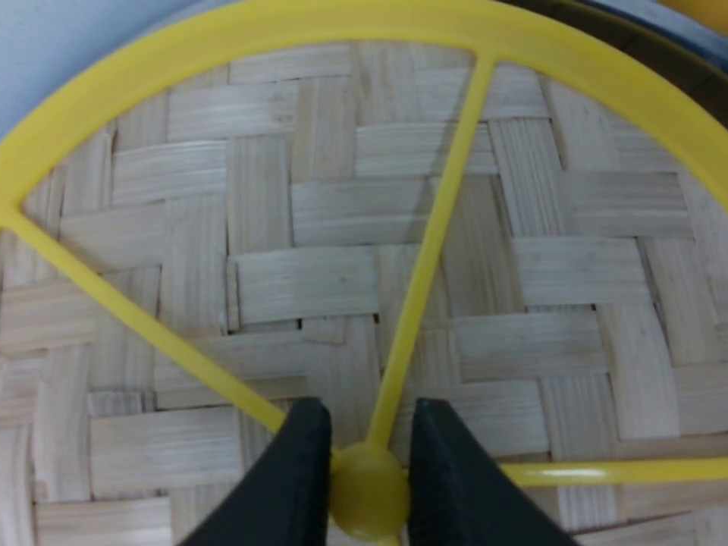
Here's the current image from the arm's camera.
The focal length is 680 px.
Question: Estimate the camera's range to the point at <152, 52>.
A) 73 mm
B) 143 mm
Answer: B)

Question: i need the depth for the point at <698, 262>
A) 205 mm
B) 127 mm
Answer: B)

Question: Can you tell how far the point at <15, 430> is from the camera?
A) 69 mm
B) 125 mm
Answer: B)

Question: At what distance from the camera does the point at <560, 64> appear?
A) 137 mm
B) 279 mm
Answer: A)

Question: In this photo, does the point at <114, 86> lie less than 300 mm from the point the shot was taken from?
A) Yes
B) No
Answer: A)

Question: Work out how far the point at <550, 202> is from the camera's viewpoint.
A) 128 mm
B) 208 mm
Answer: A)

